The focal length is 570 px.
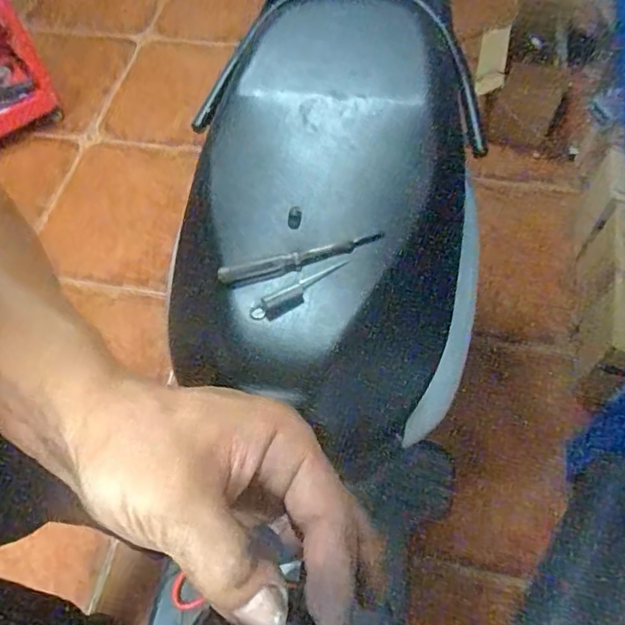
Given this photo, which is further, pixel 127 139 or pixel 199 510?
pixel 127 139

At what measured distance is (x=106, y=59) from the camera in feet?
5.84

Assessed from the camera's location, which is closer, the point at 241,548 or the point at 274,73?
the point at 241,548

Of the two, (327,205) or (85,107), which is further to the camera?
(85,107)

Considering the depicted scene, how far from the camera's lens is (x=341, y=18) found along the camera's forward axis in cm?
75.7

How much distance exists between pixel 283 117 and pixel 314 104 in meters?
0.04

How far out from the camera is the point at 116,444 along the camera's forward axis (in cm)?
19.6

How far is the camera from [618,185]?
4.039 feet

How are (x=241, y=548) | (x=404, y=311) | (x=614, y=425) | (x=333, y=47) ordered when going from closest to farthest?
(x=241, y=548)
(x=404, y=311)
(x=333, y=47)
(x=614, y=425)

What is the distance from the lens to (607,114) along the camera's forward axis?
4.419ft

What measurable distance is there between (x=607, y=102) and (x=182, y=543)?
1.52 meters

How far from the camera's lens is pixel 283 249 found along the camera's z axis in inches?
22.90

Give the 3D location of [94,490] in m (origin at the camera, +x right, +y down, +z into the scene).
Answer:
(-0.073, 0.059, 0.190)

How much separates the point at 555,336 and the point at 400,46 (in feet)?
2.58

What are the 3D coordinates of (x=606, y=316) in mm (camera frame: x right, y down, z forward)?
(596, 7, 1158)

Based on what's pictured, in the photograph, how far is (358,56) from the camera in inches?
30.32

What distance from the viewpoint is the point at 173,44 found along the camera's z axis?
1.76 meters

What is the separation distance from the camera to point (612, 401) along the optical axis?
1.10 meters

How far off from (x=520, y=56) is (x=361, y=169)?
1.25m

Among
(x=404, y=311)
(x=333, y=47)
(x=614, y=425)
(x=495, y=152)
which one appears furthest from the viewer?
(x=495, y=152)

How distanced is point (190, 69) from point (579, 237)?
47.19 inches

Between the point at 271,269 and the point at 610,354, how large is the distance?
84.6cm

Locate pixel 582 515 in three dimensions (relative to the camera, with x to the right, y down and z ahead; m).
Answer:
(0.511, 0.384, 1.078)
